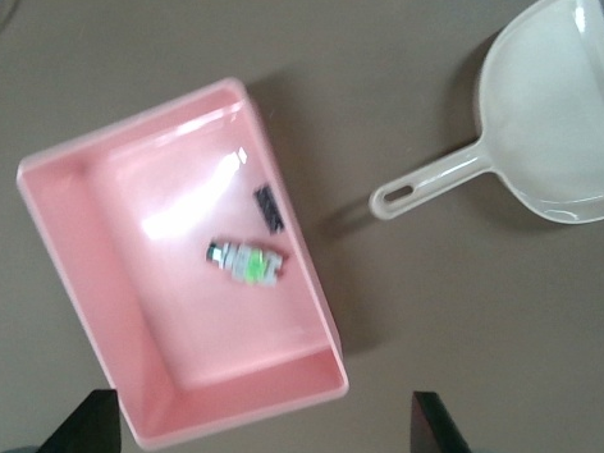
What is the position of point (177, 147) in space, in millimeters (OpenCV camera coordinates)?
(-142, -89, 563)

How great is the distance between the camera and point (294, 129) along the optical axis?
1.809ft

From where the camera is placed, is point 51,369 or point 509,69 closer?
point 509,69

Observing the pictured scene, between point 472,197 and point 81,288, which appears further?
point 472,197

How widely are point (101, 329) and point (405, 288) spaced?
13.34 inches

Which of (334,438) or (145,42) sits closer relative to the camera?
(145,42)

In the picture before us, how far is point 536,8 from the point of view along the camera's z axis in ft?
1.659

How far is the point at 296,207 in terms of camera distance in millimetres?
567

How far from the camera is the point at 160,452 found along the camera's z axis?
0.640 m

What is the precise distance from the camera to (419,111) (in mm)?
537

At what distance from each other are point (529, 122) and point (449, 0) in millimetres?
152

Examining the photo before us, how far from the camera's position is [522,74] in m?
0.518

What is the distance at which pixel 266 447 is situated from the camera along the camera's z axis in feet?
2.050

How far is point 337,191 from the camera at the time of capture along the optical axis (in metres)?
0.560

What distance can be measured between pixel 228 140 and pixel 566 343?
450mm

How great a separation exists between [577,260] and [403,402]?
0.846 ft

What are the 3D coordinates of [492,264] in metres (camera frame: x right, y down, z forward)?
(0.214, 0.043, 0.559)
